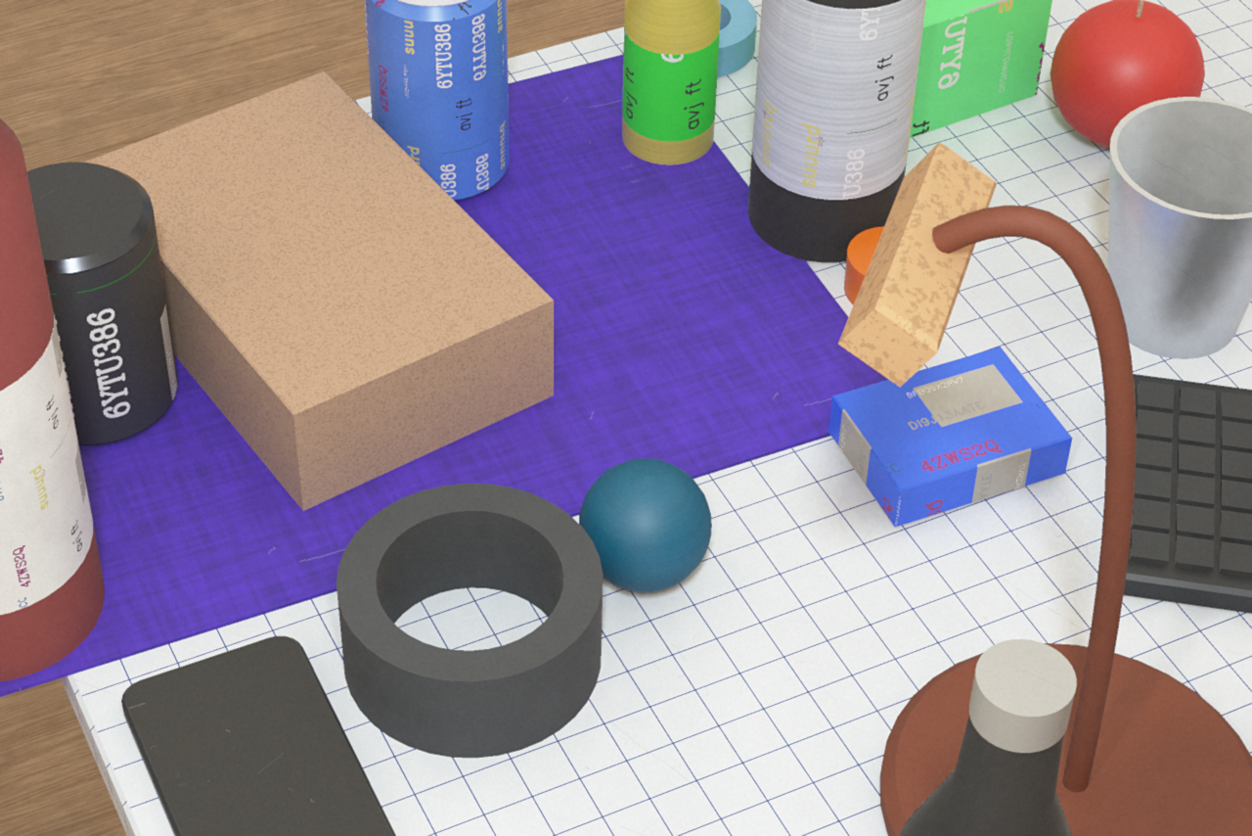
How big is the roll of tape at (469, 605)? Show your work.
Real span ≈ 11.7 cm
Opposite edges: (469, 484), (469, 757)
Span in the image = 757 − 484 = 273 px
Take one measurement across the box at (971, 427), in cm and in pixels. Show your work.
Real span ≈ 9.2 cm
Opposite edges: (852, 465), (1045, 404)
Span in the image = √((1045 − 852)² + (465 − 404)²) = 202 px
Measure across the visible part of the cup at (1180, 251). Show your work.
Real span ≈ 12.2 cm
Opposite edges: (1180, 97), (1180, 358)
Span in the image = 358 − 97 = 261 px
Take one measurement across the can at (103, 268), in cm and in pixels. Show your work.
Real span ≈ 12.4 cm
Opposite edges: (84, 163), (135, 434)
Span in the image = √((135 − 84)² + (434 − 163)²) = 276 px
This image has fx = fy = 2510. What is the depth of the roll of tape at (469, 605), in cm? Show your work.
Depth = focal length × real span ÷ span in the image = 2510 × 11.7 ÷ 273 = 107.6 cm
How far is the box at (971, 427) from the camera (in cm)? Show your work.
Depth = focal length × real span ÷ span in the image = 2510 × 9.2 ÷ 202 = 114.3 cm
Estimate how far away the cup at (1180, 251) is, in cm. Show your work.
Depth = focal length × real span ÷ span in the image = 2510 × 12.2 ÷ 261 = 117.3 cm
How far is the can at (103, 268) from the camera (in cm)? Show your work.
Depth = focal length × real span ÷ span in the image = 2510 × 12.4 ÷ 276 = 112.8 cm
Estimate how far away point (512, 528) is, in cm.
104.7
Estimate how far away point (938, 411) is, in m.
1.124
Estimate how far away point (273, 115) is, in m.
1.210
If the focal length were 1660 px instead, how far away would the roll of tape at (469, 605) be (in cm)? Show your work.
Depth = focal length × real span ÷ span in the image = 1660 × 11.7 ÷ 273 = 71.1 cm
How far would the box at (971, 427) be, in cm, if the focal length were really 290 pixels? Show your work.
Depth = focal length × real span ÷ span in the image = 290 × 9.2 ÷ 202 = 13.2 cm
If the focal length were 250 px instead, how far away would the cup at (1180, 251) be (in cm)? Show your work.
Depth = focal length × real span ÷ span in the image = 250 × 12.2 ÷ 261 = 11.7 cm
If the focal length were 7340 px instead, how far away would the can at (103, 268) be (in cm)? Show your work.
Depth = focal length × real span ÷ span in the image = 7340 × 12.4 ÷ 276 = 329.8 cm
